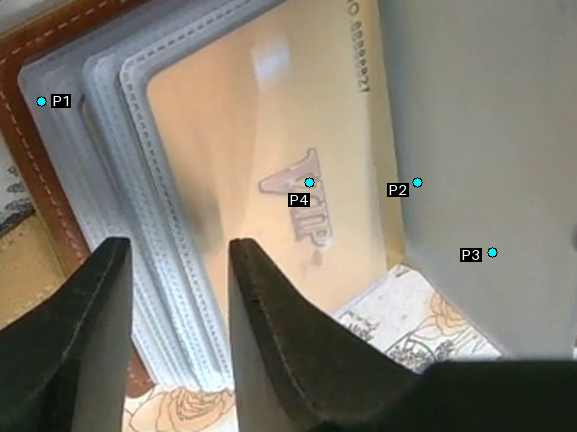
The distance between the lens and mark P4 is 6.6 in.
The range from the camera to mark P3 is 7.0 in.
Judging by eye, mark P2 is 7.3 in from the camera.
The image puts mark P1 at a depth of 5.3 in.
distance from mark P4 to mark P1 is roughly 2.4 in
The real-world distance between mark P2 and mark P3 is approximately 0.9 in.
